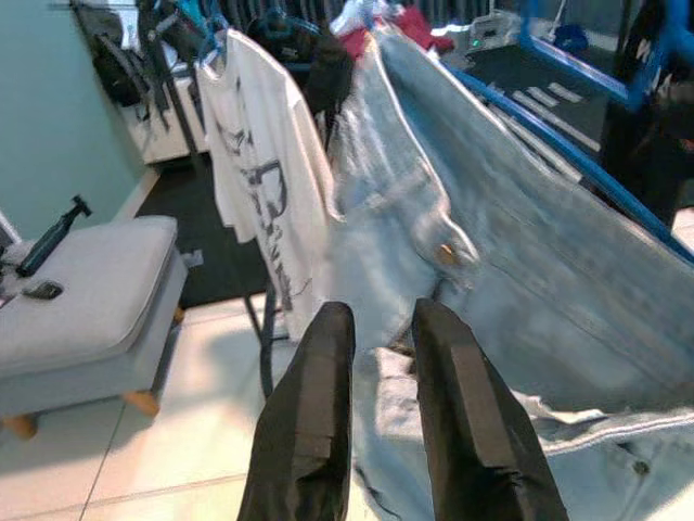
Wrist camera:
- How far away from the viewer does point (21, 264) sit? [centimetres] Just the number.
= 107.9
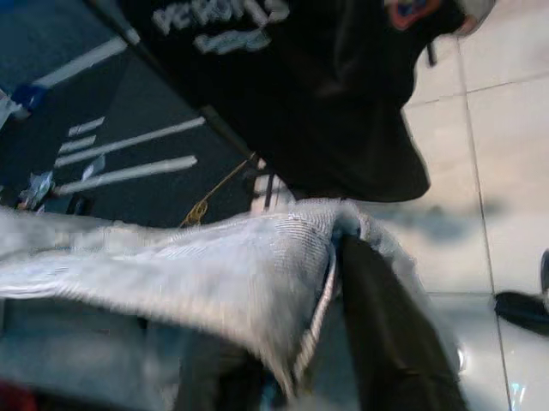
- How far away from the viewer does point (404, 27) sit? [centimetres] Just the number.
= 38.0
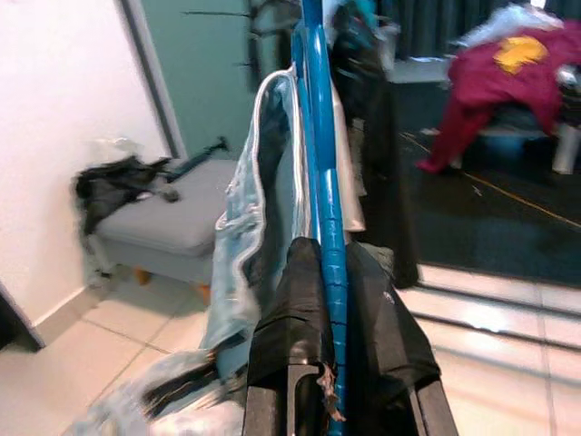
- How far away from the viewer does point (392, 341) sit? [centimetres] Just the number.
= 6.3
